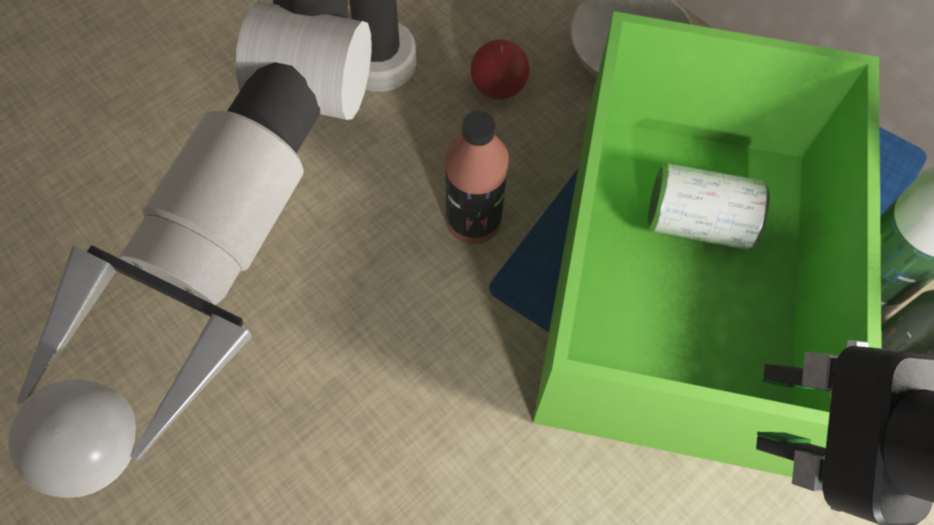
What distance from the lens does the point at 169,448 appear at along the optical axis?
804 mm

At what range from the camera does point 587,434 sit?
2.675 ft

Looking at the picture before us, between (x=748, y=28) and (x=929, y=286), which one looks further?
(x=748, y=28)

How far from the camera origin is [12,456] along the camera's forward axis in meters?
0.450

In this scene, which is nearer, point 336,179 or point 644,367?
point 644,367

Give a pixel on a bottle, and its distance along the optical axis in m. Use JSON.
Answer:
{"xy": [476, 180], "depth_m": 0.788}

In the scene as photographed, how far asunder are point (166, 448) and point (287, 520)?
139 millimetres

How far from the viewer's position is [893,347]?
0.799m

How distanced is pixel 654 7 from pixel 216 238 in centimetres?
71.2

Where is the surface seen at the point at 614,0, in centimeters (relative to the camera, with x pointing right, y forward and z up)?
(18.1, 101.9, 32.1)

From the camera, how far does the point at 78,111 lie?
0.970 m

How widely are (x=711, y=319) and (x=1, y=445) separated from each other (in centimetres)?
71.6

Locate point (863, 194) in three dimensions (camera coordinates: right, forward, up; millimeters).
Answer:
(358, 753, 62)

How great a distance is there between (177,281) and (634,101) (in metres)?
0.598

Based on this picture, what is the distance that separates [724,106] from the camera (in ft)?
2.973

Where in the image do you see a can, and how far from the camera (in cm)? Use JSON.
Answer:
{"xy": [708, 206], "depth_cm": 84.7}

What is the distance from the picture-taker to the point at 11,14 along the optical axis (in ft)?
3.378

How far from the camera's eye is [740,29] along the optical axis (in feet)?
4.943
